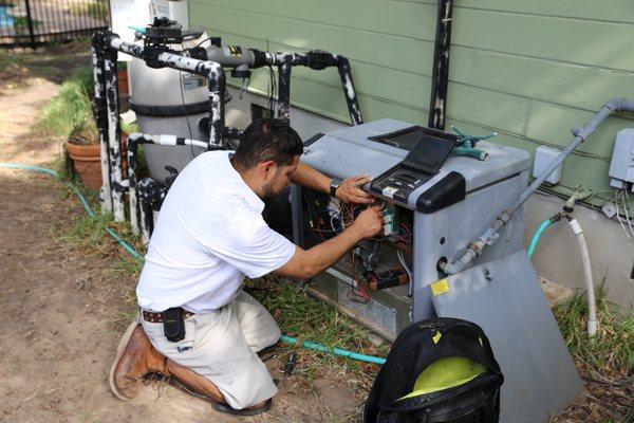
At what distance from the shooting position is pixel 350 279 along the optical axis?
11.0ft

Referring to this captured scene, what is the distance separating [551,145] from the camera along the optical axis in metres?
3.36

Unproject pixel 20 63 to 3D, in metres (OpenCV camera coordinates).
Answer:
(-4.80, -2.39, 10.32)

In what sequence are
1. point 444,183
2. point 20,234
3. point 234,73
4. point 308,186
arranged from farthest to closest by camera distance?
point 20,234 > point 234,73 > point 308,186 > point 444,183

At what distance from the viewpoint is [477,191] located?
2838 mm

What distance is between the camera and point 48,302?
3889mm

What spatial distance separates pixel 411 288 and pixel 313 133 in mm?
2446

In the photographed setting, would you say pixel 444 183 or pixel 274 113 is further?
pixel 274 113

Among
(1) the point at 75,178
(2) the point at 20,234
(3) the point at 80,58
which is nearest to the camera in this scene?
(2) the point at 20,234

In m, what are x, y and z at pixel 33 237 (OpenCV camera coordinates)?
(-2.09, 0.19, 4.70)

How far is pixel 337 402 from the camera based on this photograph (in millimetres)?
3037

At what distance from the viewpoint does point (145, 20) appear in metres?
5.44

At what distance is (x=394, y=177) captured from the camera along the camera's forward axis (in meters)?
2.83

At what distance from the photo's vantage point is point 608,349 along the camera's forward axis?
124 inches

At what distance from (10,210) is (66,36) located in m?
8.42

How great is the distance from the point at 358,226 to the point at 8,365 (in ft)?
6.57

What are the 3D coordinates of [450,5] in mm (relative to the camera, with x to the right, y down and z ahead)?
(766, -1177, 3652)

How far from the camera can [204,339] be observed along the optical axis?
120 inches

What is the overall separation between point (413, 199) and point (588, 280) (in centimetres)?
112

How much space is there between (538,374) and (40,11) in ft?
48.6

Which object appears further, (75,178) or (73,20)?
(73,20)

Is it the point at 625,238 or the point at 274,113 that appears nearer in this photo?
the point at 625,238

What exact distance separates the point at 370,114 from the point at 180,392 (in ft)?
7.64
